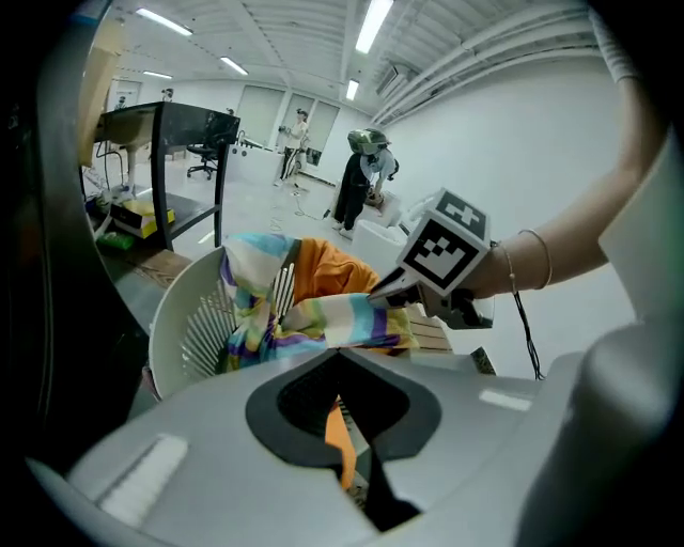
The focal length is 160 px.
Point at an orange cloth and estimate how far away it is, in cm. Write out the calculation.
Pixel: (324, 270)
Edge pixels: (295, 271), (374, 271)
Apparent span = 374 − 295 = 79 px
Real span ≈ 16.5 cm
Distance from the camera = focal length × real span ÷ apparent span = 160 × 16.5 ÷ 79 = 33.4 cm
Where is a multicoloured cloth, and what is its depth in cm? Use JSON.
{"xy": [250, 259], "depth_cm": 24.6}
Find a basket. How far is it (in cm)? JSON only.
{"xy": [193, 324], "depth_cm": 18.8}
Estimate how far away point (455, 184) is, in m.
1.266
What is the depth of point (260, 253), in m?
0.258
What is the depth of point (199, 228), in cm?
109.0
